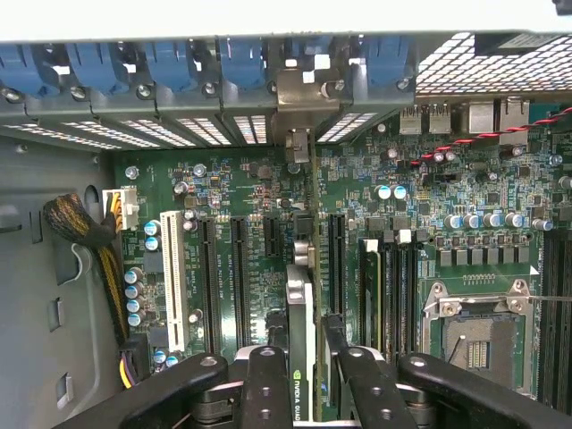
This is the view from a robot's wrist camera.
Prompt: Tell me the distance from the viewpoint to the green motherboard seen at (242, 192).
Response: The depth is 22.2 centimetres.

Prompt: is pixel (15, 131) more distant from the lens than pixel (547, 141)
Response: no

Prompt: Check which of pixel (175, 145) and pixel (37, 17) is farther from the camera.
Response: Farther: pixel (175, 145)

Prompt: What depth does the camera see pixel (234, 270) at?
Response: 22.5 centimetres, roughly.

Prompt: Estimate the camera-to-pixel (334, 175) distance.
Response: Estimated at 22.3 centimetres.

